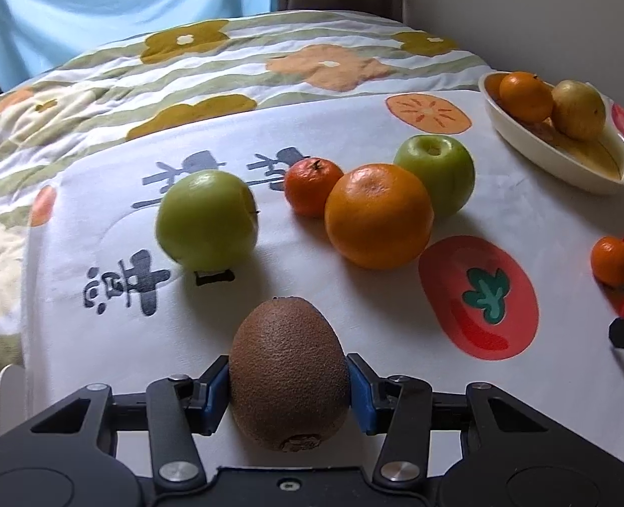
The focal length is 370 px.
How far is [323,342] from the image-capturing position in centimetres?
13.1

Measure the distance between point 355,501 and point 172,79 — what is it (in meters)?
0.92

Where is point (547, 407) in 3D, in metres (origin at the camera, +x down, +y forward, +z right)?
(0.077, 0.155, 0.125)

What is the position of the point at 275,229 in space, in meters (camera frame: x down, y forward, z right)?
(-0.015, 0.226, -0.022)

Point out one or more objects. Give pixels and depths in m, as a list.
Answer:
- small mandarin (312, 187): 0.216 m
- green apple (207, 220): 0.174 m
- brown kiwi (289, 375): 0.119 m

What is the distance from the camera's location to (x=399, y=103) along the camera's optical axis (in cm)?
34.0

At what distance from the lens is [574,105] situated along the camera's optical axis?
297mm

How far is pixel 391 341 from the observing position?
18.0 cm

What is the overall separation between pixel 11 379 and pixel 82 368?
42 millimetres

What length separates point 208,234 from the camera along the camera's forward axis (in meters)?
0.17

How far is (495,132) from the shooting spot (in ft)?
1.05

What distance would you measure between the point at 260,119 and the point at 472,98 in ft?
0.79

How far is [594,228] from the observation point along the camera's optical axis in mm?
246

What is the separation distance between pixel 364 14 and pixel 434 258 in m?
1.35

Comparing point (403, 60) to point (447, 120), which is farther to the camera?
point (403, 60)

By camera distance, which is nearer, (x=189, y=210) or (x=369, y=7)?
(x=189, y=210)

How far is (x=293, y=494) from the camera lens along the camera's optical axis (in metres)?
0.05

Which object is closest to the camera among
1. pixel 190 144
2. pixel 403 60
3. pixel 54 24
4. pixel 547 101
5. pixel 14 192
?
pixel 190 144
